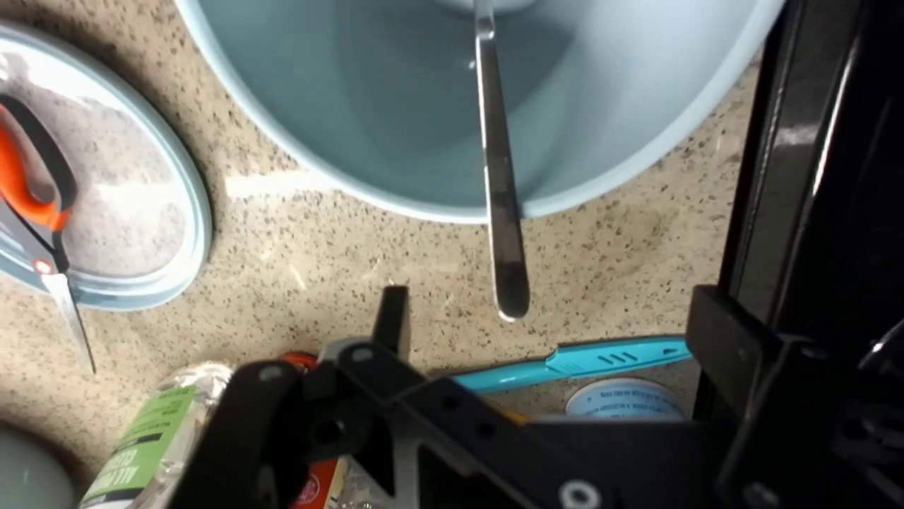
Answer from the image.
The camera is 24.9 centimetres above the counter.
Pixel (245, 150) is 0.0 centimetres above the counter.
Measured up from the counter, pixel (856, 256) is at 5.5 centimetres.
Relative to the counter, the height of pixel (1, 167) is 1.6 centimetres.
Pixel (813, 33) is 2.7 centimetres above the counter.
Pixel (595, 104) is 5.0 centimetres above the counter.
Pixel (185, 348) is 0.0 centimetres above the counter.
